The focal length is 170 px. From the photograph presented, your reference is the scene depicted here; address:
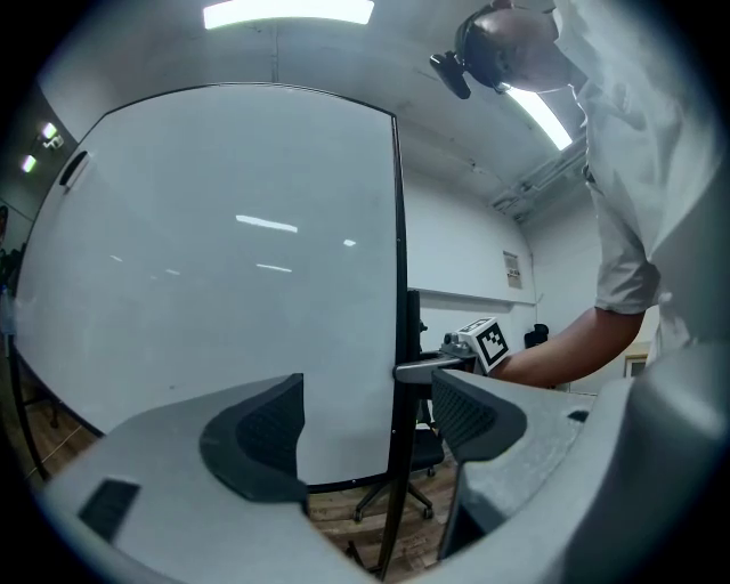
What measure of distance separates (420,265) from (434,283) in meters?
0.241

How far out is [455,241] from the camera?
6.421ft

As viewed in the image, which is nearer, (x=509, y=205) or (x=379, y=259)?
(x=379, y=259)

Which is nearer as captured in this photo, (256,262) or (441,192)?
(256,262)

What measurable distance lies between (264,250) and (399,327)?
0.225m

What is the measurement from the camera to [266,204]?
17.6 cm

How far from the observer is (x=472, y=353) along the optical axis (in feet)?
0.801

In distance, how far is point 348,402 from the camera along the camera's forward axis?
229 millimetres

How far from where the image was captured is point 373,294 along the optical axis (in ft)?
0.892

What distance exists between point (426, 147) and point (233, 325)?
2.531 meters

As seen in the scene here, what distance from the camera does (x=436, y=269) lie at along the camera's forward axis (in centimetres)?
178.1

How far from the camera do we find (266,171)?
0.596 ft

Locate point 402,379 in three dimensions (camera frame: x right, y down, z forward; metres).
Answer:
(0.050, 0.130, 0.234)

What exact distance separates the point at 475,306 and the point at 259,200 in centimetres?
230.7

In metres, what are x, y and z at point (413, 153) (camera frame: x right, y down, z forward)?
(0.576, -1.749, 1.814)

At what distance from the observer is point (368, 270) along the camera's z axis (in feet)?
0.915

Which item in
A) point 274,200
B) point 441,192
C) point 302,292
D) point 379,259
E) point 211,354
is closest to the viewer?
point 211,354

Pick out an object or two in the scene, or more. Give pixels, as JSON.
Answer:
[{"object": "whiteboard", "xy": [207, 252]}]
